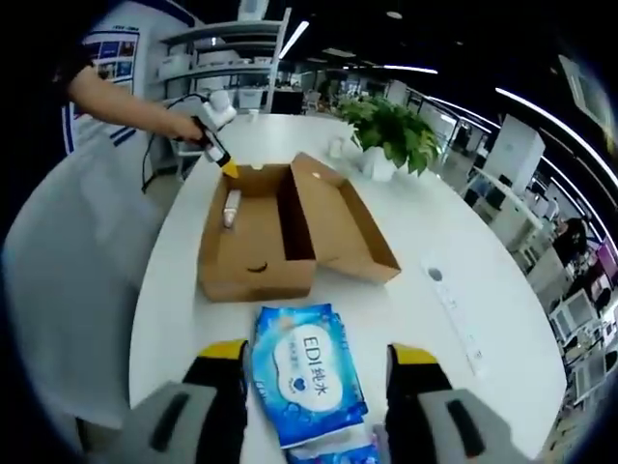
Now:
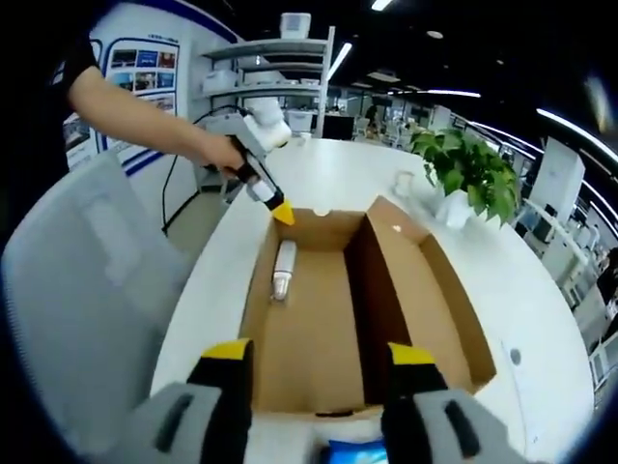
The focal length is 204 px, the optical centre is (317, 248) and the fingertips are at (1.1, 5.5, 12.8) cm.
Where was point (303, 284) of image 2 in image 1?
[246, 220]
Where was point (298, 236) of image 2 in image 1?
[242, 186]
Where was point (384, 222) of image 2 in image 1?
[305, 171]
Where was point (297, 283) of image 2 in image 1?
[241, 218]
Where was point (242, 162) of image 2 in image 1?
[202, 135]
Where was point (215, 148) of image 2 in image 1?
[183, 125]
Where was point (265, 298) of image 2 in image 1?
[217, 226]
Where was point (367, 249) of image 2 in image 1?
[292, 192]
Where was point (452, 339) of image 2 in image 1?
[361, 250]
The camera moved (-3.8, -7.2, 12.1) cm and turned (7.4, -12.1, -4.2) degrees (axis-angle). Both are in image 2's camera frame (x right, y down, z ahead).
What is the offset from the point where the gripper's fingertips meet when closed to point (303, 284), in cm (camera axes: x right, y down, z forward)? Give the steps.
Same point in image 1: (246, 220)
Lens distortion: too large to triangulate
Depth ≈ 31.8 cm
Right of the camera = (x - centre x) * depth / focal length = (303 - 317) * 31.8 / 204 = -2.2 cm
Down from the camera = (y - centre y) * depth / focal length = (284 - 248) * 31.8 / 204 = 5.6 cm
Offset = (right, down, depth) - fingertips = (-2.2, 5.6, 31.8) - (1.1, 5.5, 12.8) = (-3.3, 0.1, 19.0) cm
Would closing now pinch that exact spot? no
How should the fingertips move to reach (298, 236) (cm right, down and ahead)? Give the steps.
Same point in image 1: (242, 186)
Lens distortion: too large to triangulate
Depth ≈ 36.0 cm
Right of the camera = (x - centre x) * depth / focal length = (298 - 317) * 36.0 / 204 = -3.4 cm
Down from the camera = (y - centre y) * depth / focal length = (236 - 248) * 36.0 / 204 = -2.1 cm
Offset = (right, down, depth) - fingertips = (-3.4, -2.1, 36.0) - (1.1, 5.5, 12.8) = (-4.5, -7.6, 23.2) cm
Would closing now pinch that exact spot? no
